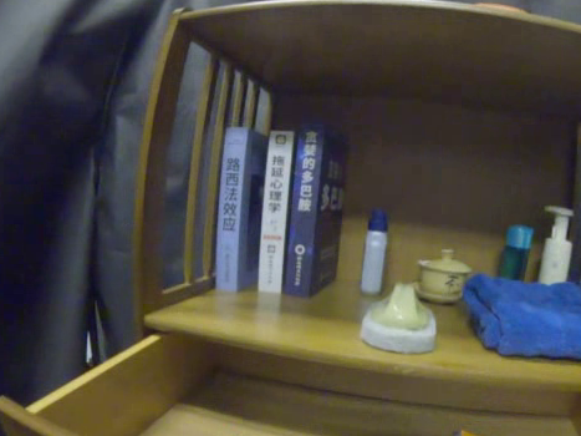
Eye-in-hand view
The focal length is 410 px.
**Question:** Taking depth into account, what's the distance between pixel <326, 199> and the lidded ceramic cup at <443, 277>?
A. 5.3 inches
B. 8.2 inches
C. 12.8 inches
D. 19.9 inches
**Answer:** B. 8.2 inches

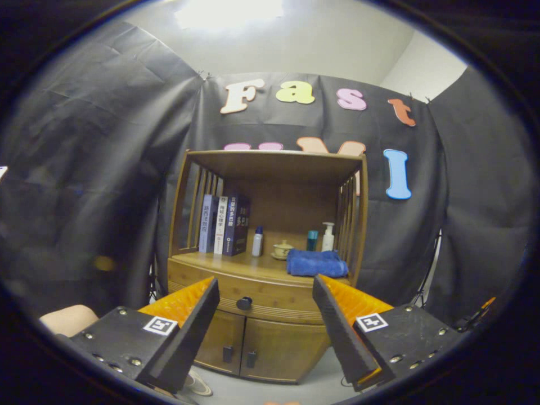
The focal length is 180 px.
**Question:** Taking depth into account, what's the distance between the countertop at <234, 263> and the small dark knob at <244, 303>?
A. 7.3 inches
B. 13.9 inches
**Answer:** A. 7.3 inches

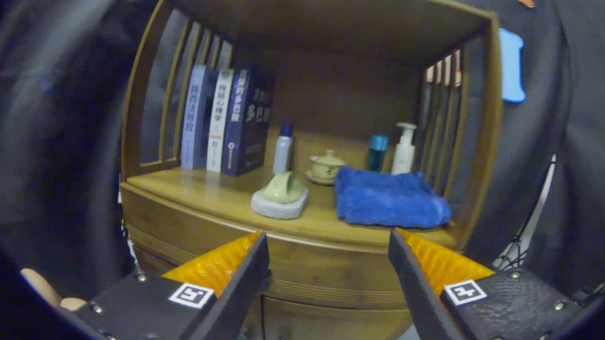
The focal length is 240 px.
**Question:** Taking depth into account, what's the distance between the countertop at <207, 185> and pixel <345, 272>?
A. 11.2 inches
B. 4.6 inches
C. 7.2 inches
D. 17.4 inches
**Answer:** A. 11.2 inches

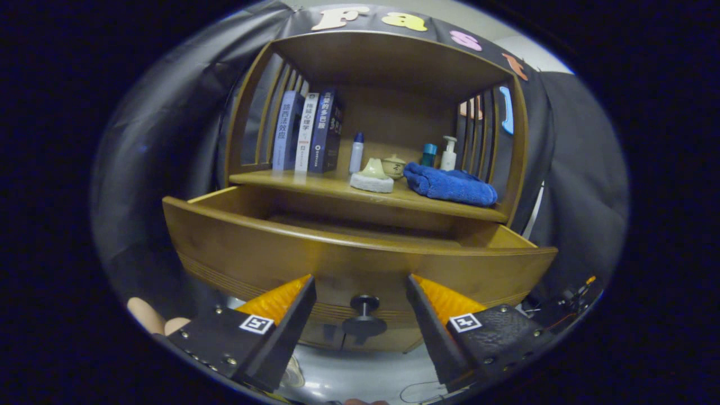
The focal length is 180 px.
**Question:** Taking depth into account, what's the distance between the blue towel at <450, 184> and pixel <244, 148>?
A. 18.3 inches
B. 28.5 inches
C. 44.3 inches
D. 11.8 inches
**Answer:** B. 28.5 inches

